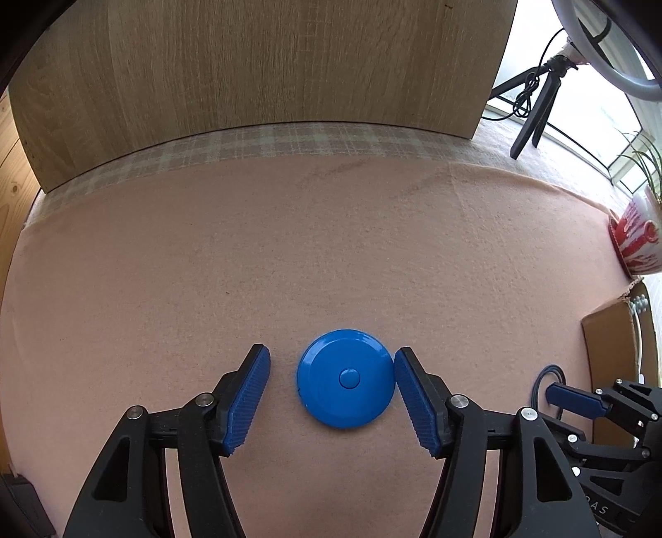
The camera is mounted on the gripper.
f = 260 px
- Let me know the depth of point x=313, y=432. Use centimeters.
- 11.3 centimetres.
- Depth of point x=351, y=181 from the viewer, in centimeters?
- 17.7 centimetres.
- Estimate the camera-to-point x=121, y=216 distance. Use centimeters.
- 14.4 centimetres.
